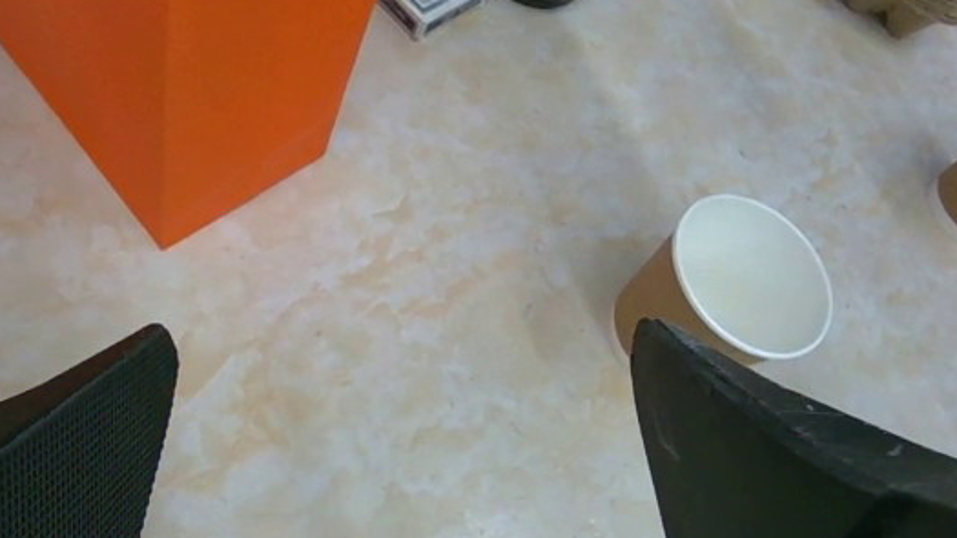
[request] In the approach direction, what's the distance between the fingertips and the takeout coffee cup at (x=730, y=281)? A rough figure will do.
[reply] Looking down the gripper's axis, the fingertips are behind the takeout coffee cup at (x=730, y=281) by 0.18 m.
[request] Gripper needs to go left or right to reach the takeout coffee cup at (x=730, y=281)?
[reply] The lateral correction needed for the takeout coffee cup at (x=730, y=281) is to the right.
